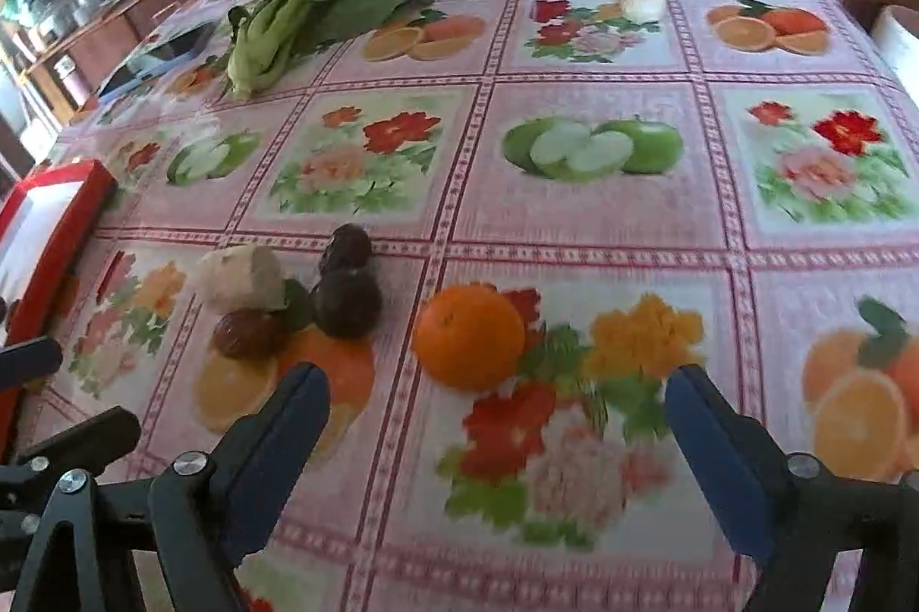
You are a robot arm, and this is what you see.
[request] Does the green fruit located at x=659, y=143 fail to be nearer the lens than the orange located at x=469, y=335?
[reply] yes
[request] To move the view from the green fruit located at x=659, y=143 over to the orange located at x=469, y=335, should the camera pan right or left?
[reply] left
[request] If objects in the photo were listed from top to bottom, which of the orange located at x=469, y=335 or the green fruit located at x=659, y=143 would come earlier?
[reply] the green fruit
